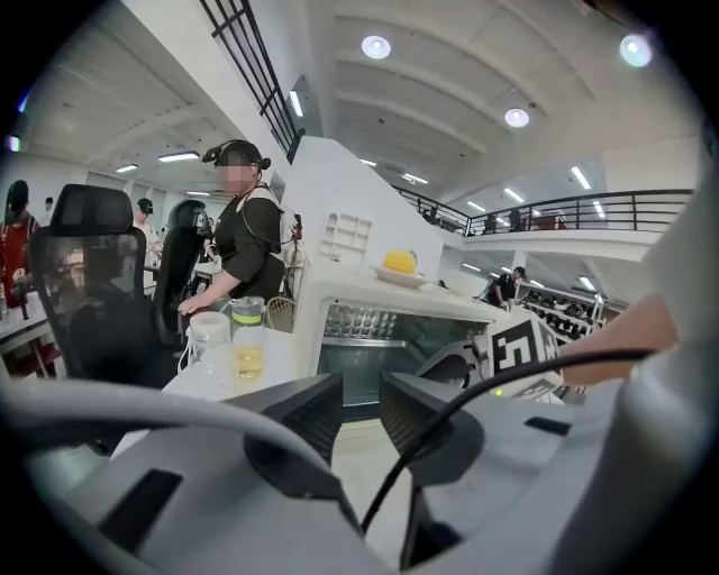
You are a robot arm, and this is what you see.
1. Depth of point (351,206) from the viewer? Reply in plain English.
The range from the camera to point (351,206) is 3.50m.
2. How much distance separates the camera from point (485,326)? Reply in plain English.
The range from the camera to point (485,326) is 0.29m.
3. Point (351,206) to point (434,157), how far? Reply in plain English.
Point (434,157) lies at a distance from point (351,206) of about 4.90m.
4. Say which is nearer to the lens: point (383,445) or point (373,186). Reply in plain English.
Of point (373,186) and point (383,445), the one nearer the lens is point (383,445).
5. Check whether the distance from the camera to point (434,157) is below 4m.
no
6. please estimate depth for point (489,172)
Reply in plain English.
The depth of point (489,172) is 4.44m.
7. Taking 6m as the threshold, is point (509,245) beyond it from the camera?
no
